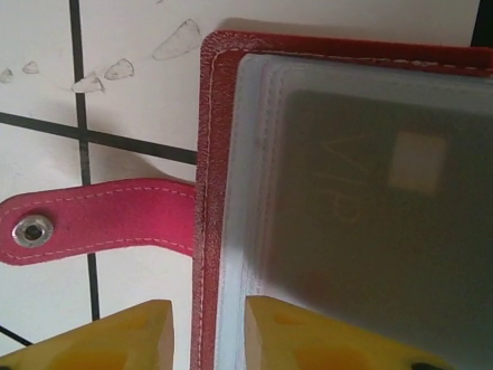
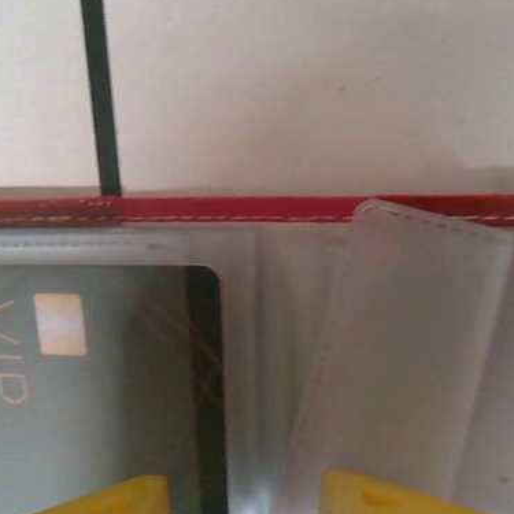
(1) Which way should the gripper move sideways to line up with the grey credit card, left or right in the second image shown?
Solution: left
